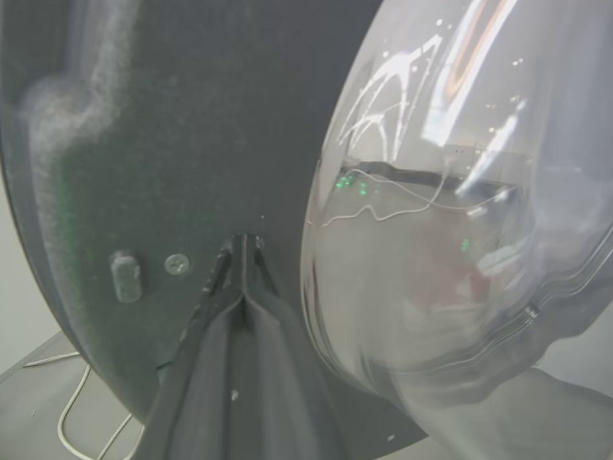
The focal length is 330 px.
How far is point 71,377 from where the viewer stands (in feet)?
2.10

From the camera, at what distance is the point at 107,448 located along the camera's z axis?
519mm

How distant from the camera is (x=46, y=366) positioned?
66.5 cm

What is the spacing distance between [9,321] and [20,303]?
4.1 cm

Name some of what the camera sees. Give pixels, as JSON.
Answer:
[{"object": "white cable", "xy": [59, 425]}]

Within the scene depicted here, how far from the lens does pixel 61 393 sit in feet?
2.00

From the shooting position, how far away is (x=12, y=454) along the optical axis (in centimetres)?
50.7

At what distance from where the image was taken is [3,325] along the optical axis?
54.7 centimetres

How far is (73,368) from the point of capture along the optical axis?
659mm

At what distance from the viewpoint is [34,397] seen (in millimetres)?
602

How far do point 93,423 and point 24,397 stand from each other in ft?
0.68

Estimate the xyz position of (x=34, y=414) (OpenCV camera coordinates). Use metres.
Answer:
(-0.546, 0.376, 0.571)

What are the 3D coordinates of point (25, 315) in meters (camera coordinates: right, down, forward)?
(-0.570, 0.176, 0.579)
